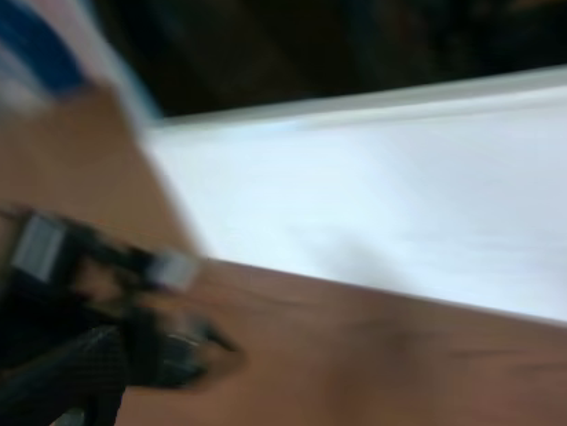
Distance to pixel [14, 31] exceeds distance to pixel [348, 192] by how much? 160 millimetres
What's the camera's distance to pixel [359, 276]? 858 millimetres
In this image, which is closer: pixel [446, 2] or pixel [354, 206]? pixel [446, 2]
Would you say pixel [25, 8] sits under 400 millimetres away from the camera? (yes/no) no
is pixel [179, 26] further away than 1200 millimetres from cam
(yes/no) no
